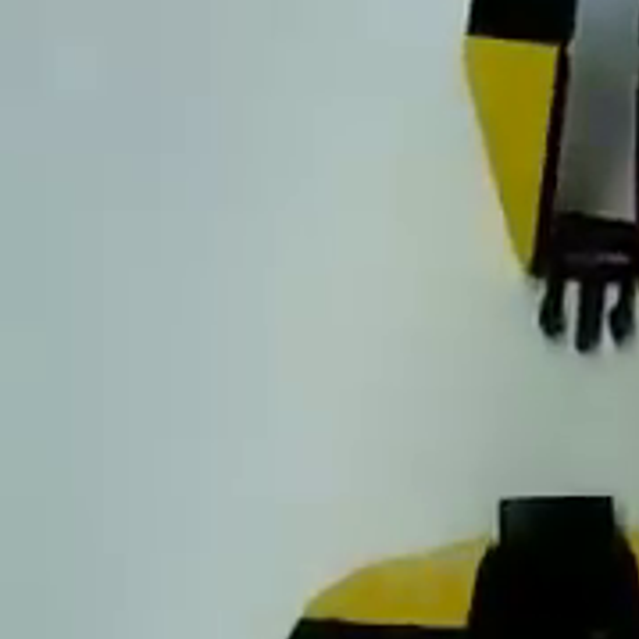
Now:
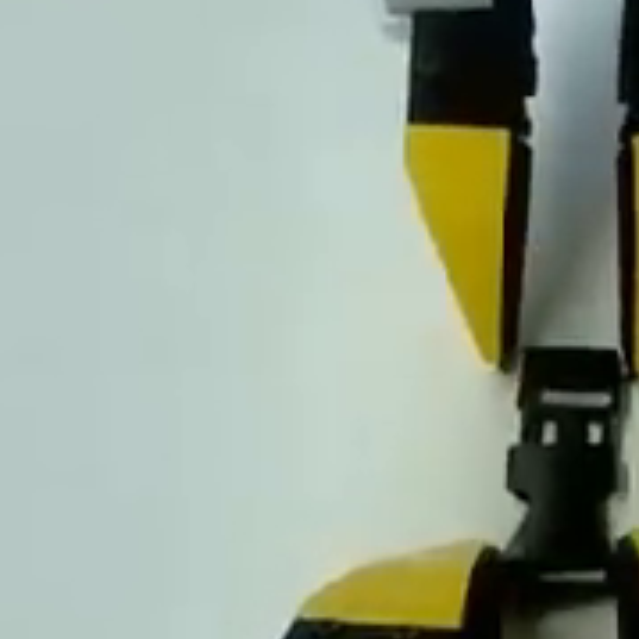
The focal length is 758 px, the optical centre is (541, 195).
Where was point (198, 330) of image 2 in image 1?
[219, 236]
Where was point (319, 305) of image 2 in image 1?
[338, 216]
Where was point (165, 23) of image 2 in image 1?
out of view
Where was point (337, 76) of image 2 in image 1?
[358, 10]
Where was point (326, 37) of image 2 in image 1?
out of view
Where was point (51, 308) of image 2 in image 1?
[71, 215]
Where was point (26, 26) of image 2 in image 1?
out of view
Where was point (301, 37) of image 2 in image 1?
out of view
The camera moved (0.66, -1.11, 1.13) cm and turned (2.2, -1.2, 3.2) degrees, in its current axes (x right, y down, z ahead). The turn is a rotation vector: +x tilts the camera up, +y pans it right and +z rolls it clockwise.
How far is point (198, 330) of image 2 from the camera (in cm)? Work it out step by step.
Match in image 1: (219, 236)
Lens distortion: too large to triangulate
Estimated depth: about 16.8 cm
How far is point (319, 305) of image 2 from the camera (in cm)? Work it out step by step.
Match in image 1: (338, 216)
Lens distortion: too large to triangulate
Estimated depth: about 17.2 cm
